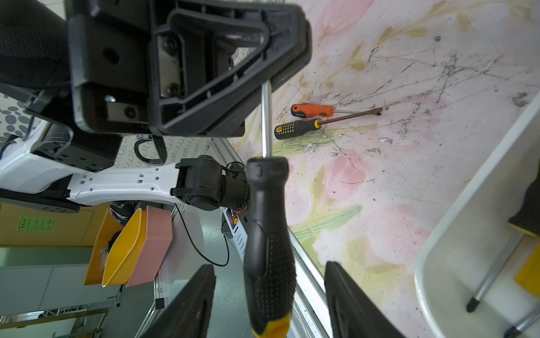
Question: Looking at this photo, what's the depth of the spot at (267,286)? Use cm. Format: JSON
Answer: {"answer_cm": 8.5}

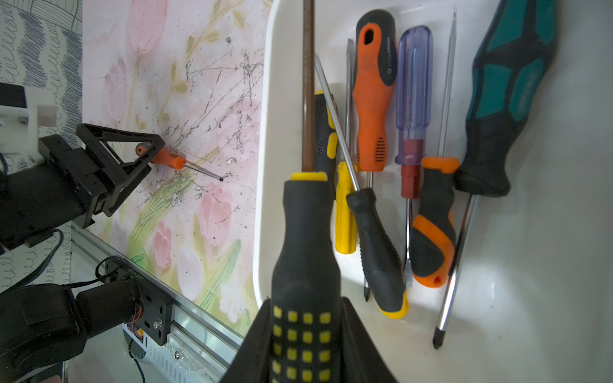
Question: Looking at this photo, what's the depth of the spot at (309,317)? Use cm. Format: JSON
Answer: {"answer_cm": 6.4}

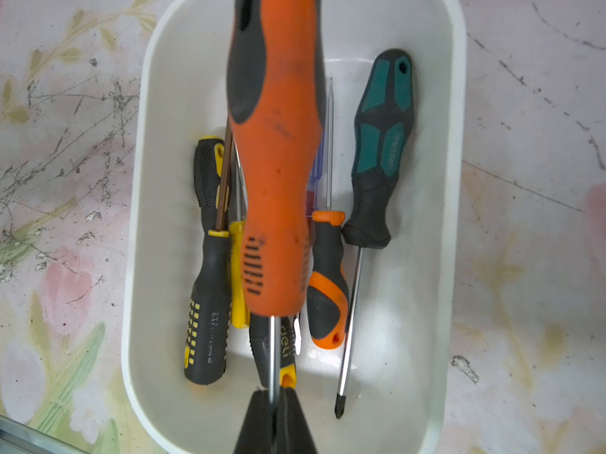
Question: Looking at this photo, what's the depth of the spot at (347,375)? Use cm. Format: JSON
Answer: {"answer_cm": 18.8}

